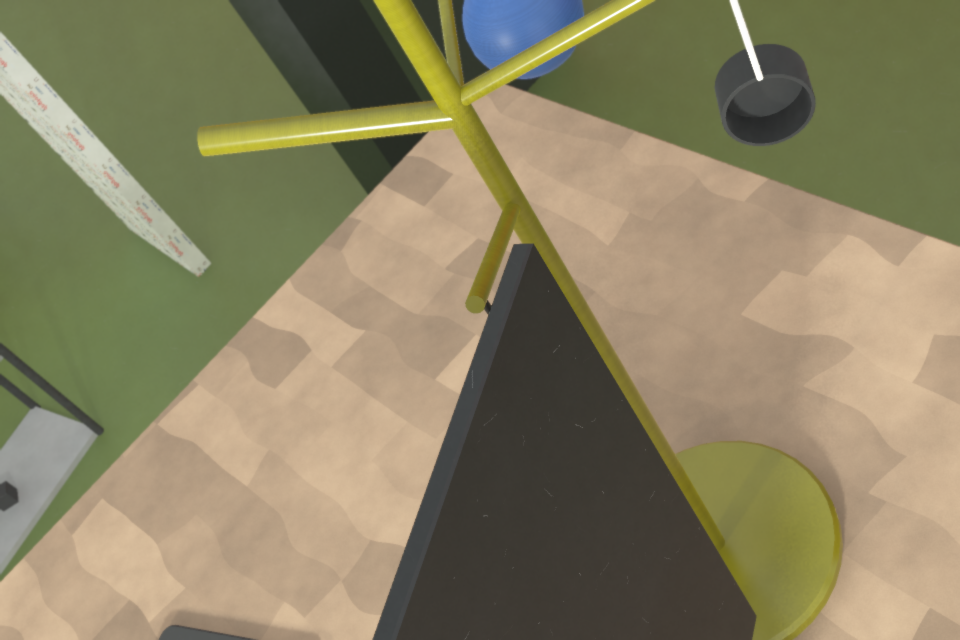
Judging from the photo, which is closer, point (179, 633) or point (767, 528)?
point (767, 528)

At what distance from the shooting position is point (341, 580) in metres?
0.921

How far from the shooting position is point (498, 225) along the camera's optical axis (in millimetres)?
527

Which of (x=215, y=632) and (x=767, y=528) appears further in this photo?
(x=215, y=632)

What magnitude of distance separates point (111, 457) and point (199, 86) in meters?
1.091

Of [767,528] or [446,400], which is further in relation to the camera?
[446,400]

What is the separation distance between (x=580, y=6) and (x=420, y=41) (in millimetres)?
207

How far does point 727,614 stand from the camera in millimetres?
618

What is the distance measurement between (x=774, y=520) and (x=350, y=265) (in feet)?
1.631

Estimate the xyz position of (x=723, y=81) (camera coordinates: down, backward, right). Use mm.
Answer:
(-100, -516, 102)

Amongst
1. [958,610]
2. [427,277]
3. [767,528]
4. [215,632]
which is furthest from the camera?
[427,277]

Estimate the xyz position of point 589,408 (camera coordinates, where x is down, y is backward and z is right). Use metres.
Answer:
(0.034, -0.475, 0.042)

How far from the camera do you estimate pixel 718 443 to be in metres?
0.839

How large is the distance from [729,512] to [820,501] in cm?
5.9

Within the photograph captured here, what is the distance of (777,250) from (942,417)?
7.70 inches

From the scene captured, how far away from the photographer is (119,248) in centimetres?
276.3

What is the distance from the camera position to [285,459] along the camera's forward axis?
102.0 cm

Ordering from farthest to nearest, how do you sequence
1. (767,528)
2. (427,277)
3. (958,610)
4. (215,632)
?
(427,277) → (215,632) → (767,528) → (958,610)

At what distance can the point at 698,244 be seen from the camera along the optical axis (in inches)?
38.27

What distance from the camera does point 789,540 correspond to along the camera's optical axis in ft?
2.541

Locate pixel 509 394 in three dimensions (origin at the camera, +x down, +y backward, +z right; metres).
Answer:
(0.025, -0.419, 0.010)

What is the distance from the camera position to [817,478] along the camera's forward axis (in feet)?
2.609

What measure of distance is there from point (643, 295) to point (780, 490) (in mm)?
222
